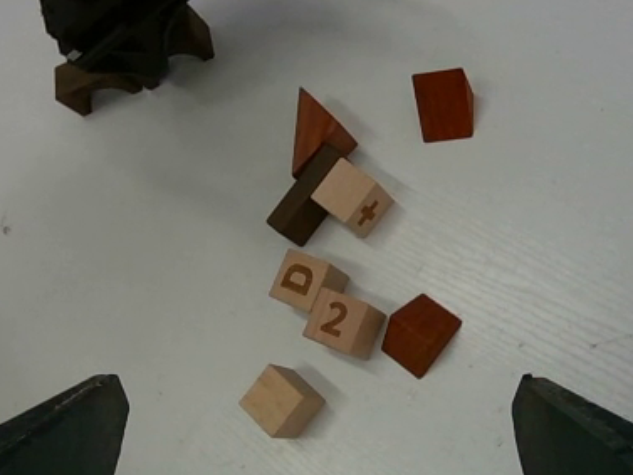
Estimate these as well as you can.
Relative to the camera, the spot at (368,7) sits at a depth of 44.5 cm.
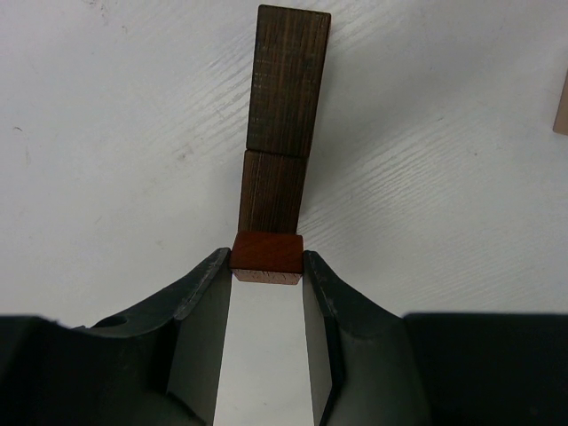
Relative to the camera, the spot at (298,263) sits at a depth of 14.3 cm.
